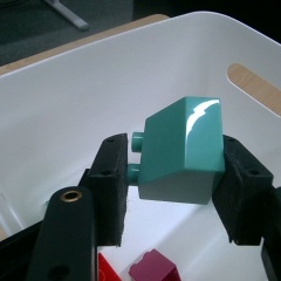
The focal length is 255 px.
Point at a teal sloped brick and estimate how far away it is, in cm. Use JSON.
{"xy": [180, 150], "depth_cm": 8.9}
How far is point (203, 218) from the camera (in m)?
0.270
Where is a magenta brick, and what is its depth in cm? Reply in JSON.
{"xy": [156, 266], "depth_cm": 21.4}
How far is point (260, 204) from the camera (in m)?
0.075
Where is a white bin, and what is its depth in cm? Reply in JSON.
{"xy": [88, 75], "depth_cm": 20.8}
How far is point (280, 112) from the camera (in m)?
0.405
